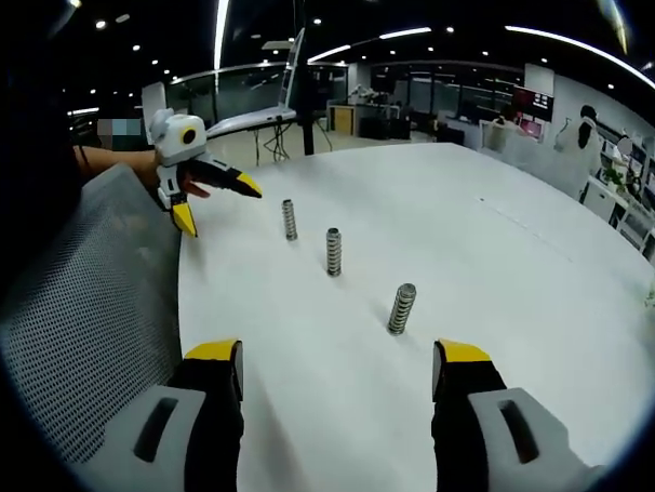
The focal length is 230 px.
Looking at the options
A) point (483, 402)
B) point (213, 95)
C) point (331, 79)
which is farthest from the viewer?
point (331, 79)

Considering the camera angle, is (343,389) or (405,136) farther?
(405,136)

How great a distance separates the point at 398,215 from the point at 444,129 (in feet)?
16.75

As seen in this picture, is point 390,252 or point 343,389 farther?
point 390,252

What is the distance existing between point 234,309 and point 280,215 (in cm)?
20.4

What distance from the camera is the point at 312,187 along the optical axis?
489 mm

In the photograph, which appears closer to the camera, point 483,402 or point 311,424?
point 483,402

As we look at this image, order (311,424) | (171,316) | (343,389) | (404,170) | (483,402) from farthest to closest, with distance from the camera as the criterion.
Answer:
(404,170), (171,316), (343,389), (311,424), (483,402)

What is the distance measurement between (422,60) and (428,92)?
928mm

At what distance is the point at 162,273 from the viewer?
0.27 m

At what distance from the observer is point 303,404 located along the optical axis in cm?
14.8

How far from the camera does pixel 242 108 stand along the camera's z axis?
14.379ft

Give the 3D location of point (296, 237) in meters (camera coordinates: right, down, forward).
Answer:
(-0.044, -0.013, 0.328)

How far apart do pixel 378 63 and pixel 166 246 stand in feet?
21.95

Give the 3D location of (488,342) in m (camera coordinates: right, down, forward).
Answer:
(0.160, 0.097, 0.173)

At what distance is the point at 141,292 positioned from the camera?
20.4cm

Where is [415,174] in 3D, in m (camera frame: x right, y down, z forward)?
(0.232, -0.189, 0.554)

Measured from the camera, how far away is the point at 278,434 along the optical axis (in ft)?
0.41

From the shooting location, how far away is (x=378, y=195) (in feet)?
1.46

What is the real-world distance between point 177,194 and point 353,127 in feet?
16.84

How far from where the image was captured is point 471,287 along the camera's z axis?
235mm

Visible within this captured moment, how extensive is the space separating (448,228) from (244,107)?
5.58 metres

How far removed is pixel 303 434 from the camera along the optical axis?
0.13 metres
